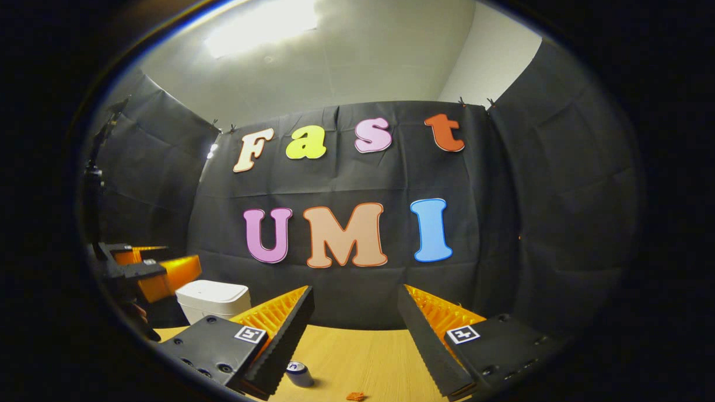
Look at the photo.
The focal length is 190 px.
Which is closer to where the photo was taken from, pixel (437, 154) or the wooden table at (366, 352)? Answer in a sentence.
When pixel (437, 154) and the wooden table at (366, 352) are compared by distance to the camera, the closer is the wooden table at (366, 352).
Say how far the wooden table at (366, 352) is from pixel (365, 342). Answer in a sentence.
The segment joining the wooden table at (366, 352) and pixel (365, 342) has a length of 7.9 centimetres.
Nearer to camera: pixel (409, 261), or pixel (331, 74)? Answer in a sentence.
Of the two, pixel (409, 261) and pixel (331, 74), the one nearest the camera is pixel (409, 261).
